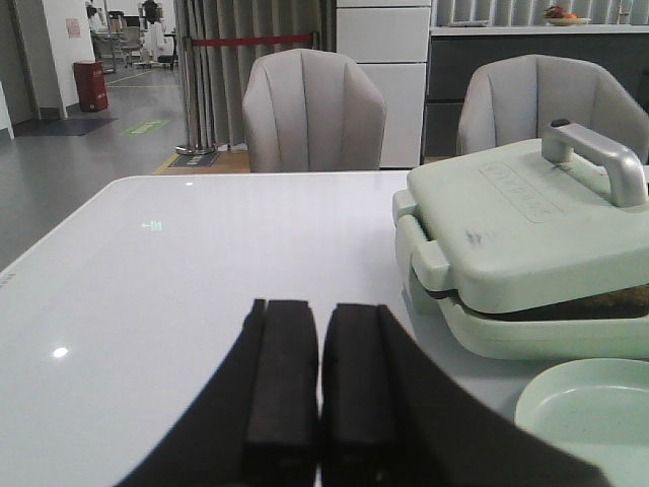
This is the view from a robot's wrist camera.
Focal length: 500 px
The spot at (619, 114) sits 126.0 centimeters from the camera.
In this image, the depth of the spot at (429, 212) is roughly 46.2 centimeters.
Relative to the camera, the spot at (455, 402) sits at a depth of 7.6 centimeters.
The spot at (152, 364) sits 40.6 centimeters from the camera.
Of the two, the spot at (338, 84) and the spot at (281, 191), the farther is the spot at (338, 84).
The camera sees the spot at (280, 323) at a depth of 10.4 centimeters.
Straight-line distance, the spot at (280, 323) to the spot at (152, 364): 34.2 centimeters.
